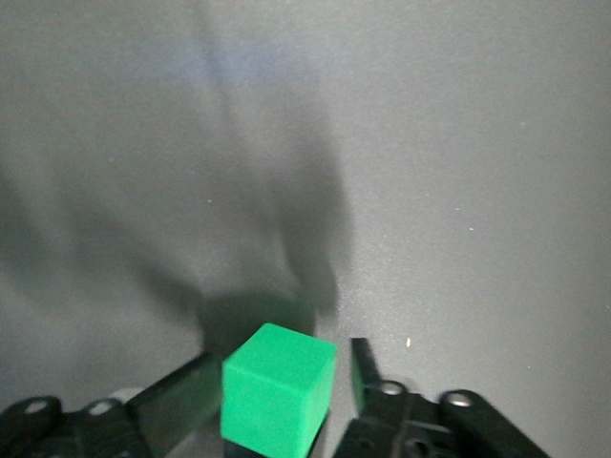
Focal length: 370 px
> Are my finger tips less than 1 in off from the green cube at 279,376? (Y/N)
N.
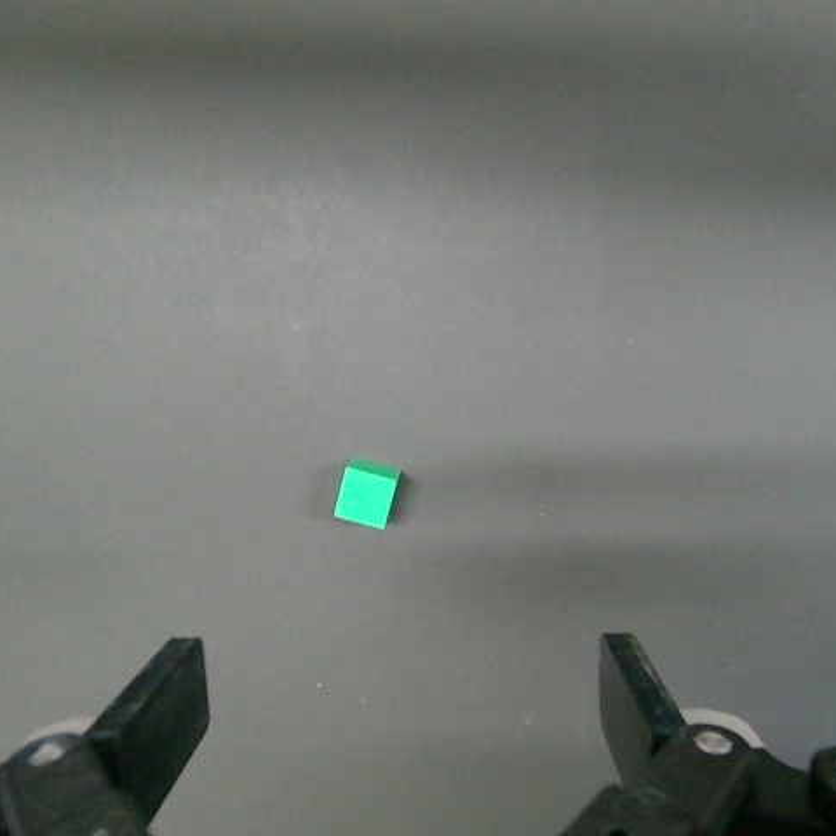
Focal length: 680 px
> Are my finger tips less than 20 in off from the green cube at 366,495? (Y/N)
Y.
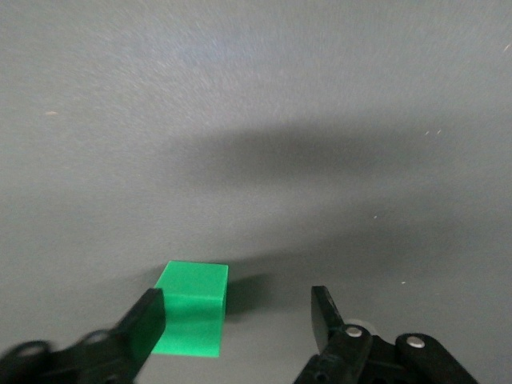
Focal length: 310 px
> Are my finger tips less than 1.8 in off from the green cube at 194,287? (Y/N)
Y.
